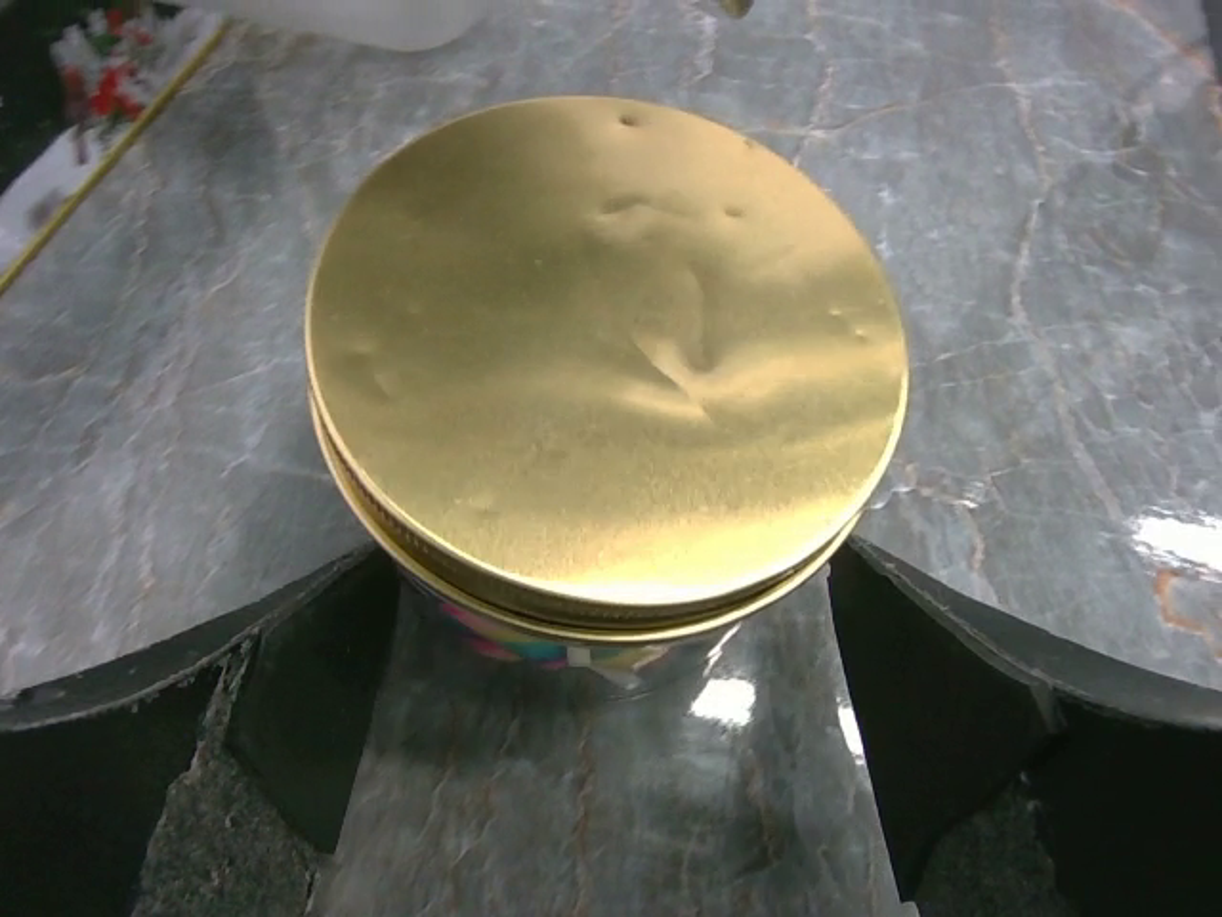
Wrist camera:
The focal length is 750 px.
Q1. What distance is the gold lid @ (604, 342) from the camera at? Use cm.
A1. 9.8cm

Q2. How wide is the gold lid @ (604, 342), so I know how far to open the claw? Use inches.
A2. 3.1in

